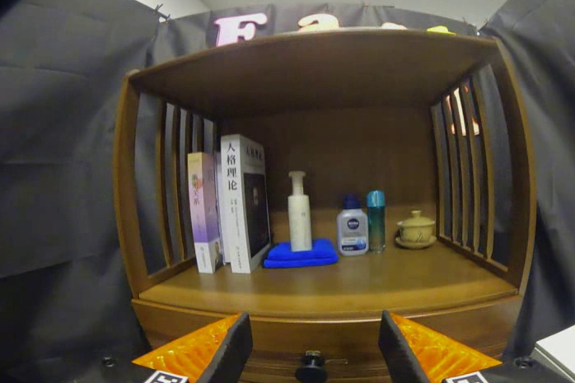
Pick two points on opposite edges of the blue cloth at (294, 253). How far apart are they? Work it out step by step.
Physical span ≈ 12.1 cm
Opposite edges: (267, 256), (334, 250)
Span in the image = √((334 - 267)² + (256 - 250)²) = 67 px
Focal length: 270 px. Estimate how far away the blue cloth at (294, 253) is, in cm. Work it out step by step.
Distance = focal length × physical span / span in the image = 270 × 12.1 / 67 = 48.8 cm
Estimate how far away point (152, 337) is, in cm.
29.9
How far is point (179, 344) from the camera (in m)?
0.095
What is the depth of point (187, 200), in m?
0.462
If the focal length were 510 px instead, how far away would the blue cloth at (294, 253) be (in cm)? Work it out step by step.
Distance = focal length × physical span / span in the image = 510 × 12.1 / 67 = 92.1 cm
